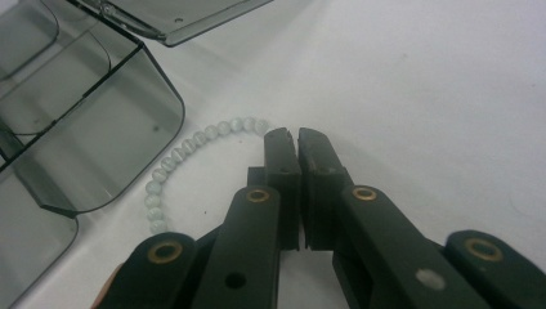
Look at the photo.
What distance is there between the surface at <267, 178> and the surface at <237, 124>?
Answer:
My estimate is 5.3 centimetres.
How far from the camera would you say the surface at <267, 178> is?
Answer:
7.8 centimetres from the camera.
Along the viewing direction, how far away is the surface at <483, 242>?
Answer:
The depth is 5.7 centimetres.
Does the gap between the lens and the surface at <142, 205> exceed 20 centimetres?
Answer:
No
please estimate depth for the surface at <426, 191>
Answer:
Close to 10.1 centimetres.
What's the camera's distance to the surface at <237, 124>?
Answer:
Estimated at 12.5 centimetres.
